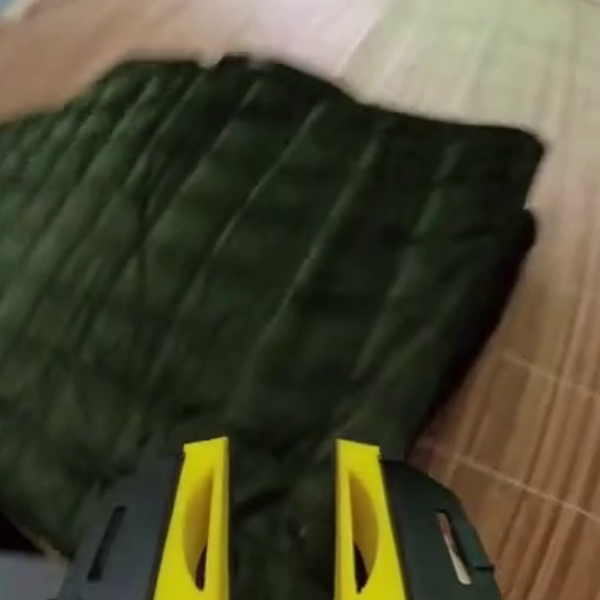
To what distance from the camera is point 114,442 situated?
0.841 ft

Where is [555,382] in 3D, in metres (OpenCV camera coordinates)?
(0.181, 0.045, 0.267)

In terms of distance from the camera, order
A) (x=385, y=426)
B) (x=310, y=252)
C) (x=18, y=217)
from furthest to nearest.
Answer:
(x=18, y=217) > (x=310, y=252) > (x=385, y=426)

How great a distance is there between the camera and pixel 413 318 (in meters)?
0.253

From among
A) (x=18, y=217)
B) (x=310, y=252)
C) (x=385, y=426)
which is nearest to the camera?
(x=385, y=426)

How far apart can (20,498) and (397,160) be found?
385 millimetres

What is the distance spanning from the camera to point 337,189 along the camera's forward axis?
331 millimetres

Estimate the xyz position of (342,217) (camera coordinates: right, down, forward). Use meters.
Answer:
(0.030, -0.060, 0.315)

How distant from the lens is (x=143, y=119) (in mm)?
429

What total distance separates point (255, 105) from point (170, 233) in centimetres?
15.8

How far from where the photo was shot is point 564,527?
8.44 inches

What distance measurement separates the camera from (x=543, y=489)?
231mm

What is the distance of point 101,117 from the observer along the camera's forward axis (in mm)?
460

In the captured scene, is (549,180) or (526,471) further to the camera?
(549,180)

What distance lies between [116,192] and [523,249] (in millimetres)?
346

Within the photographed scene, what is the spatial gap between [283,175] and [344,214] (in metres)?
0.067

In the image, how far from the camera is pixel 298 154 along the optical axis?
0.360 m

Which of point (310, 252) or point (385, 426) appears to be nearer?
point (385, 426)

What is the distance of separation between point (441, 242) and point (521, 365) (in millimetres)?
102

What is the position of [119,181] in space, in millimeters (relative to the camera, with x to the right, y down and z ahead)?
(-166, -122, 390)

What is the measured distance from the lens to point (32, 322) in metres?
0.325

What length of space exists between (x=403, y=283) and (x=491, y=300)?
0.065 meters

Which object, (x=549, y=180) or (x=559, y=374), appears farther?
(x=549, y=180)
